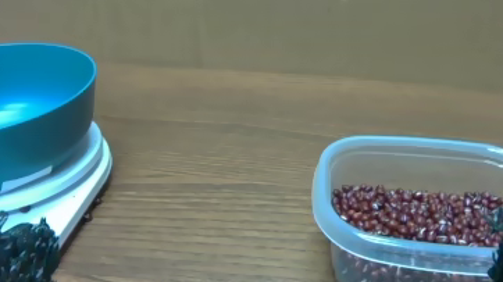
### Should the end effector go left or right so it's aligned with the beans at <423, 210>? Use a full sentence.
Compared with the jaws, the beans at <423, 210> are off to the right.

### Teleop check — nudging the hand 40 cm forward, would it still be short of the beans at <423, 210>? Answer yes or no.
No

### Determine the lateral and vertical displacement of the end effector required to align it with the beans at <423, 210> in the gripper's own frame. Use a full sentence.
The in-plane displacement from the gripper axis to the beans at <423, 210> amounts to 10.0 cm right and 14.3 cm down.

